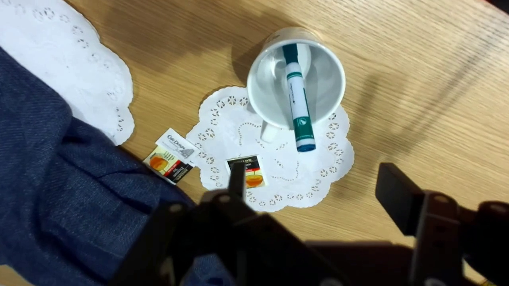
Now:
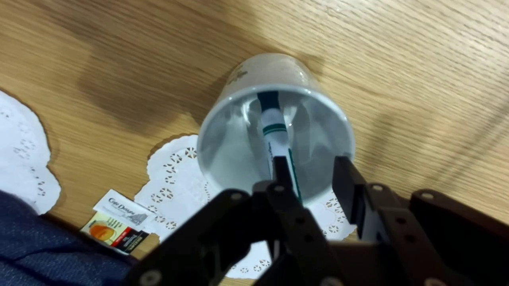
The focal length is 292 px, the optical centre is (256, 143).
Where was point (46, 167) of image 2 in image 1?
[127, 107]
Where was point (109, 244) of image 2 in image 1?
[162, 173]
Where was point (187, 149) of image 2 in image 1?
[229, 97]
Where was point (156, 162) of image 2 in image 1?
[206, 106]
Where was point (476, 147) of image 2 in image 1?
[440, 104]
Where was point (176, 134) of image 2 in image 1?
[222, 85]
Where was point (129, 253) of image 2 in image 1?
[176, 183]
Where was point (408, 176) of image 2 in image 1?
[390, 126]
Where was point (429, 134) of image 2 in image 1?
[404, 92]
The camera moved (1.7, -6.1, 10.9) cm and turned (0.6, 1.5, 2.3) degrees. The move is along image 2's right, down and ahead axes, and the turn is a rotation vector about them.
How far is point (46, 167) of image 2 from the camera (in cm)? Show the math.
In image 1: (127, 107)
Lens distortion: small
Without the rotation = (127, 107) rotated by (-0.6, -1.5, -2.3) degrees = (117, 115)
Parallax in x = 117 − 46 = 71 px
Pixels from centre = 117 − 256 = -139 px
Depth = (focal length × move right − pixels from centre × move ahead) ÷ parallax = (292 × 1.7 − (-139) × 10.9) ÷ 71 = (496.4 − (-1515.1)) ÷ 71 = 2011.5 ÷ 71 = 28.3 cm
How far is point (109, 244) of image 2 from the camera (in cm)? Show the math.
In image 1: (162, 173)
Lens distortion: small
Without the rotation = (162, 173) rotated by (-0.6, -1.5, -2.3) degrees = (155, 180)
Parallax in y = 180 − 244 = -64 px
Pixels from centre = 180 − 143 = 37 px
Depth = (focal length × move down − pixels from centre × move ahead) ÷ parallax = (292 × (-6.1) − 37 × 10.9) ÷ (-64) = (-1781.2 − 403.3) ÷ (-64) = -2184.5 ÷ (-64) = 34.1 cm
